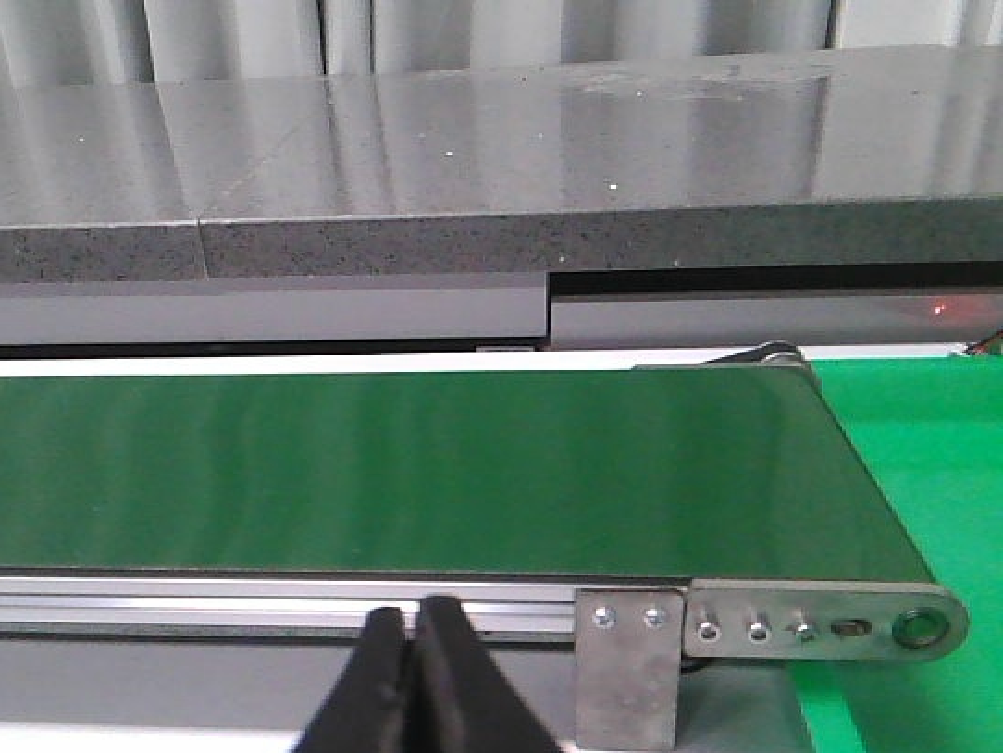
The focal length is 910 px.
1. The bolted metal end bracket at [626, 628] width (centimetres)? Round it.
roughly 3 centimetres
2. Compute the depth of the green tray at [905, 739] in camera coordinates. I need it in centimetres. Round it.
roughly 31 centimetres
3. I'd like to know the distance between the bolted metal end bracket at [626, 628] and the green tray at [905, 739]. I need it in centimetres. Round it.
roughly 11 centimetres
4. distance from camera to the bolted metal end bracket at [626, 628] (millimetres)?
roughly 290 millimetres
